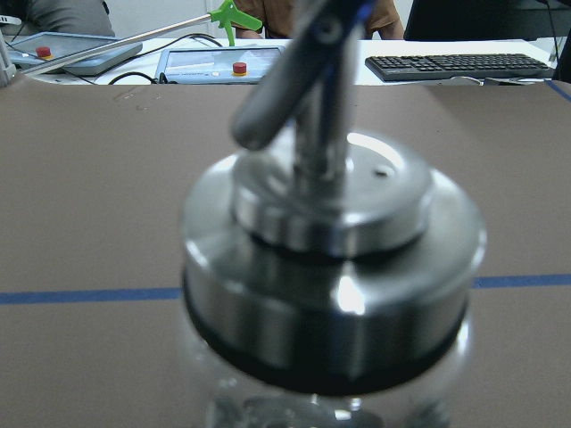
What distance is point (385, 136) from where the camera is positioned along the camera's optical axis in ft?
1.524

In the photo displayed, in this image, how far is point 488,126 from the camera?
0.505 m

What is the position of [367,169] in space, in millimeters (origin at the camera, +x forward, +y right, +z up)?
(80, 16, 8)

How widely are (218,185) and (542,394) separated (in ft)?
0.745

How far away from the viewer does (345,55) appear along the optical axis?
6.0 cm

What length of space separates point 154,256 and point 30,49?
36.47 inches

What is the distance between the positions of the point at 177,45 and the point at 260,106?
1144mm

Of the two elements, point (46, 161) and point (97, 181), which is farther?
point (46, 161)

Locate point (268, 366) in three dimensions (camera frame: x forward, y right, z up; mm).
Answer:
(81, -4, -30)

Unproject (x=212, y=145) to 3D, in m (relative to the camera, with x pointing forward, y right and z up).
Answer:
(0.443, -0.079, 0.072)

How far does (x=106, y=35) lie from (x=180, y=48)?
0.409 metres

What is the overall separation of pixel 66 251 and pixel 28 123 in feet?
0.839

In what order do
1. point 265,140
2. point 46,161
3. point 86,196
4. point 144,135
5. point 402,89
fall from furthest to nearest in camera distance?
point 402,89 > point 144,135 > point 46,161 > point 86,196 > point 265,140

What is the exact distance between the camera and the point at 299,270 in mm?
76

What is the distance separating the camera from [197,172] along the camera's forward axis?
398 millimetres

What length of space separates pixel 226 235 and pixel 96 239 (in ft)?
0.881

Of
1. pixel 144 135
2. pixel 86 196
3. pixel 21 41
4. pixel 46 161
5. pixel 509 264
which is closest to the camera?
pixel 509 264

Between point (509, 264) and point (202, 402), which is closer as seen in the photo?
point (202, 402)

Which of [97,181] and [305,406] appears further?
[97,181]

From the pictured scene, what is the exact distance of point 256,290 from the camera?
7.5 cm

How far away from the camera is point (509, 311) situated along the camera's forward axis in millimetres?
267

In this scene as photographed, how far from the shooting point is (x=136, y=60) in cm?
98.2

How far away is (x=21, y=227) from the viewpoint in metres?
0.322
